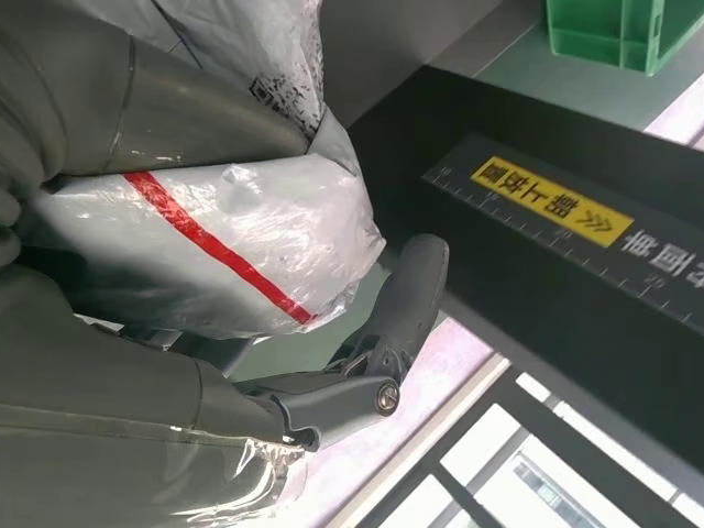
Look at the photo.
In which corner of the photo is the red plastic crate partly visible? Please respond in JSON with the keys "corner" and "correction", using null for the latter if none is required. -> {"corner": "top right", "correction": "The plastic crate is green, not red."}
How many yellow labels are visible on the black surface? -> One yellow label.
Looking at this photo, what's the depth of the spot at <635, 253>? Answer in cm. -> It's roughly 23.4 centimeters from the lens.
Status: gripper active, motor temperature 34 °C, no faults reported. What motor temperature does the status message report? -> The reported motor temperature is 34 °C.
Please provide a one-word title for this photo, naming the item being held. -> Parcel
